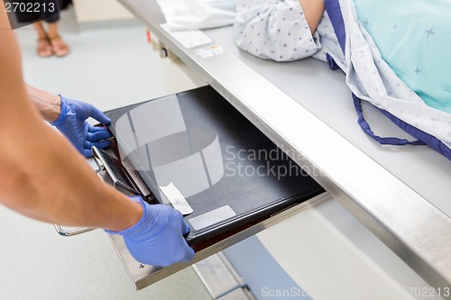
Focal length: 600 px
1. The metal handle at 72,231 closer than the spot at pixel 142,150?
Yep.
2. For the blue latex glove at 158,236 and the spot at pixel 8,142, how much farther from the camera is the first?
About 0.23 metres further away.
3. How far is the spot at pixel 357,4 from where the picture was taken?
Close to 1.34 metres.
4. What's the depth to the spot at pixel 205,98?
Maybe 1.48 metres.
